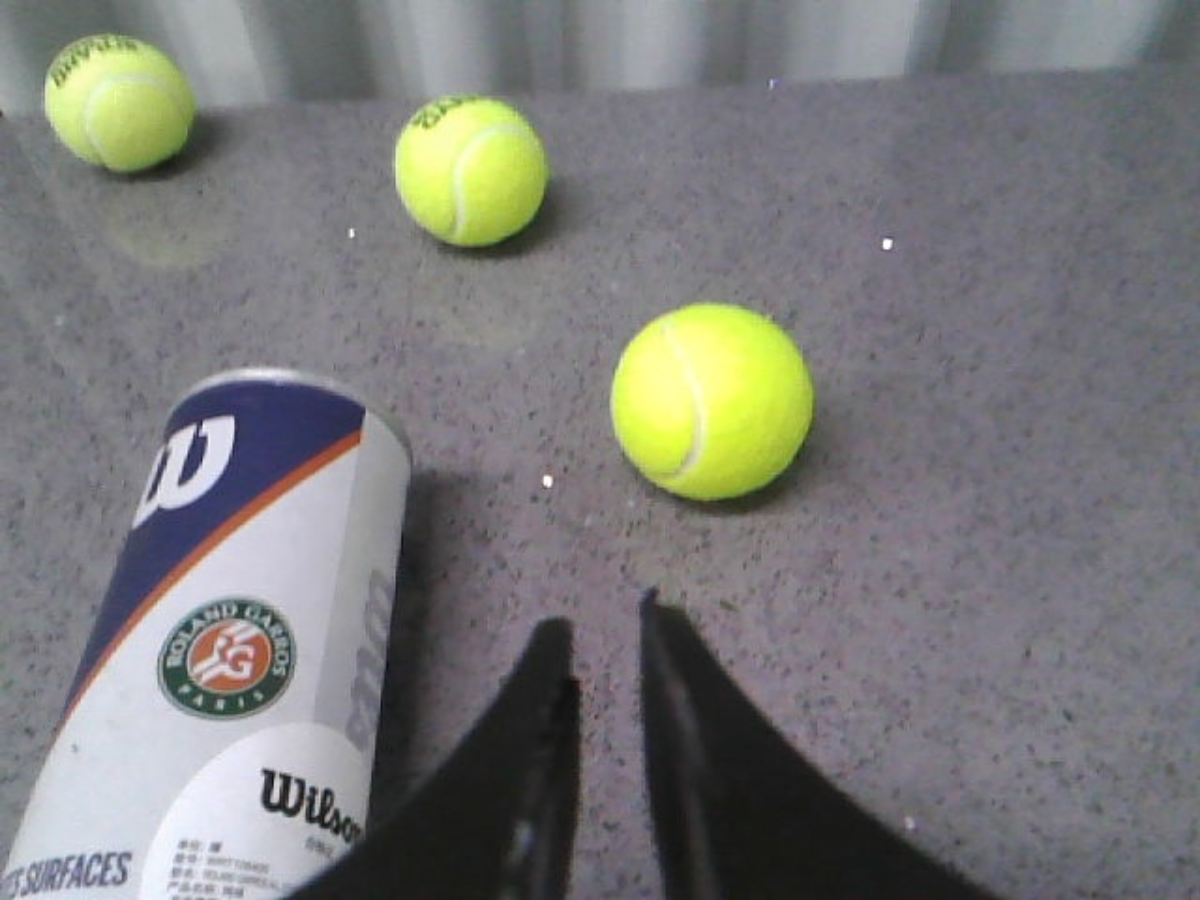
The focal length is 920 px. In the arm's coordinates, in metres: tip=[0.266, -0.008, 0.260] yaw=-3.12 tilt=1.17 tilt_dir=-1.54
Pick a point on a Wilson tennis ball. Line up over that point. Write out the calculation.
Wilson tennis ball: pixel (119, 98)
Spot straight below the gripper: below the picture
Offset right in the picture ≈ -0.234 m
Offset up in the picture ≈ 0.373 m
Picture right, in the arm's axes = (cos(yaw), sin(yaw)) = (cos(-3.12), sin(-3.12)) = (-1.000, -0.022)
Picture up, in the arm's axes = (-sin(yaw), cos(yaw)) = (0.022, -1.000)
Move = offset right × picture right + offset up × picture up = -0.234 × (-1.000, -0.022) + 0.373 × (0.022, -1.000) = (0.242, -0.368) m
Target = tip + move = (0.266, -0.008) + (0.242, -0.368) = (0.508, -0.376) m
Length of the move = √(0.242² + (-0.368)²) = 0.440 m
Already lined up (within 0.02 m)? 0.440 ≥ 0.02, so no
